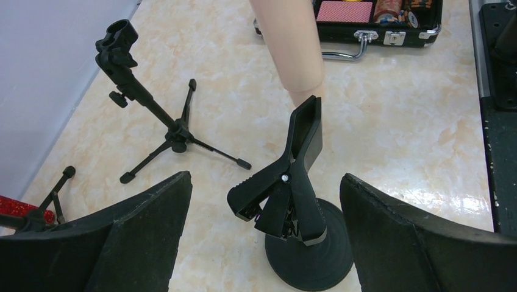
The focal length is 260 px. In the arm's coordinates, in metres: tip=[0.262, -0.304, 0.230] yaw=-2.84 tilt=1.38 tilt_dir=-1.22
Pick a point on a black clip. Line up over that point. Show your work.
Black clip: at (289, 218)
Going straight down, the gripper lands at: (262, 180)
Gap right in the picture: about 0.015 m
Gap up in the picture: about -0.023 m
Picture right, in the arm's axes = (cos(yaw), sin(yaw)) = (cos(-2.84), sin(-2.84)) = (-0.955, -0.297)
Picture up, in the arm's axes = (-sin(yaw), cos(yaw)) = (0.297, -0.955)
Move = gap right * picture right + gap up * picture up = 0.015 * (-0.955, -0.297) + (-0.023) * (0.297, -0.955) = (-0.021, 0.018) m
Goal = tip + move = (0.262, -0.304) + (-0.021, 0.018) = (0.241, -0.286) m
Length of the move = sqrt((-0.021)^2 + 0.018^2) = 0.028 m
Lined up before moving (within 0.02 m)? 0.028 >= 0.02, so no
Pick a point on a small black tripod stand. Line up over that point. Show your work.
Small black tripod stand: at (113, 59)
Going straight down, the gripper lands at: (262, 180)
Gap right in the picture: about -0.163 m
Gap up in the picture: about 0.154 m
Picture right, in the arm's axes = (cos(yaw), sin(yaw)) = (cos(-2.84), sin(-2.84)) = (-0.955, -0.297)
Picture up, in the arm's axes = (-sin(yaw), cos(yaw)) = (0.297, -0.955)
Move = gap right * picture right + gap up * picture up = -0.163 * (-0.955, -0.297) + 0.154 * (0.297, -0.955) = (0.201, -0.099) m
Goal = tip + move = (0.262, -0.304) + (0.201, -0.099) = (0.463, -0.403) m
Length of the move = sqrt(0.201^2 + (-0.099)^2) = 0.224 m
Lined up before moving (within 0.02 m)? 0.224 >= 0.02, so no
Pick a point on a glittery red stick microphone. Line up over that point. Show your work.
Glittery red stick microphone: at (15, 208)
Going straight down, the gripper lands at: (262, 180)
Gap right in the picture: about -0.399 m
Gap up in the picture: about 0.048 m, after correcting for the viewing angle (in raw pixels, the point is below the landing spot)
Picture right, in the arm's axes = (cos(yaw), sin(yaw)) = (cos(-2.84), sin(-2.84)) = (-0.955, -0.297)
Picture up, in the arm's axes = (-sin(yaw), cos(yaw)) = (0.297, -0.955)
Move = gap right * picture right + gap up * picture up = -0.399 * (-0.955, -0.297) + 0.048 * (0.297, -0.955) = (0.395, 0.073) m
Goal = tip + move = (0.262, -0.304) + (0.395, 0.073) = (0.657, -0.231) m
Length of the move = sqrt(0.395^2 + 0.073^2) = 0.402 m
Lined up before moving (within 0.02 m)? 0.402 >= 0.02, so no
